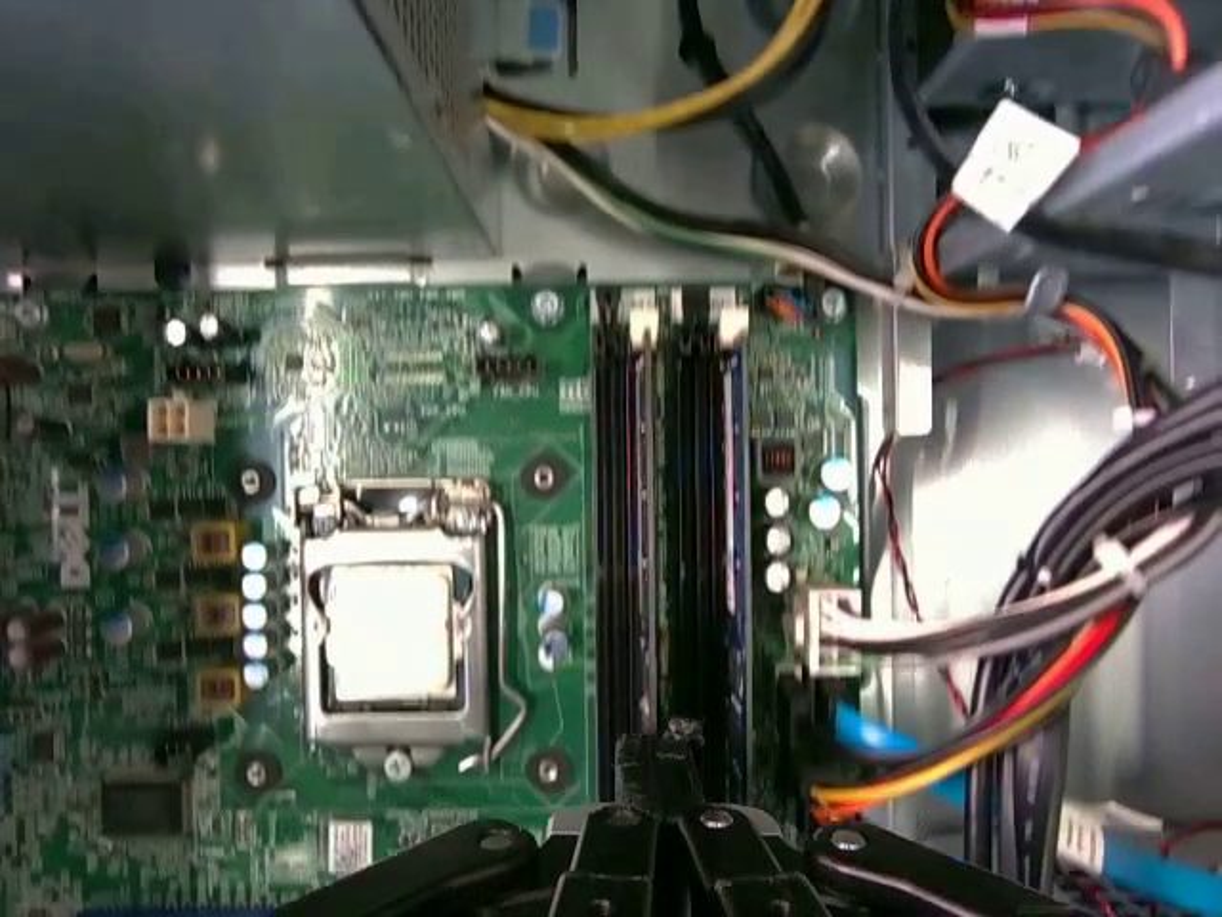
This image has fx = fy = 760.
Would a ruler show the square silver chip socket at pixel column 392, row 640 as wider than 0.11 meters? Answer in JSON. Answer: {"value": false}
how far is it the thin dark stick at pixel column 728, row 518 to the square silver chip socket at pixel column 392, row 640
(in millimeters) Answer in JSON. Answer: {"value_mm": 88}
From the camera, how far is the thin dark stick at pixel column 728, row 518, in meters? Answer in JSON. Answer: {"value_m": 0.176}
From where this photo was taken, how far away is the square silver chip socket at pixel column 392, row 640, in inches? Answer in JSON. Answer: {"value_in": 7.4}
